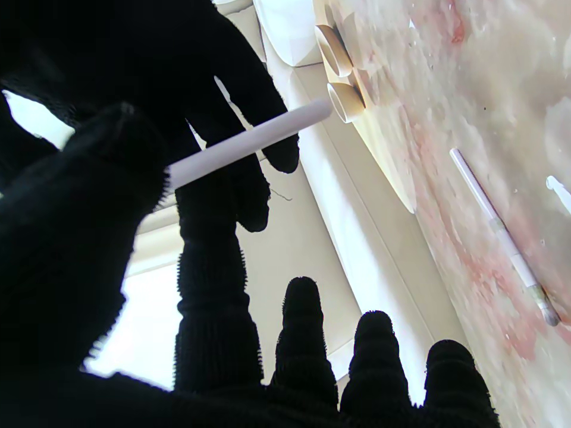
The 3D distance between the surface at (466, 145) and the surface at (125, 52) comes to 26.4 cm.
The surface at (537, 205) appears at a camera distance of 20.3 cm.
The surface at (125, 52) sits 13.7 cm from the camera.
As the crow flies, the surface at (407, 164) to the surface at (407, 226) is 11.1 cm.
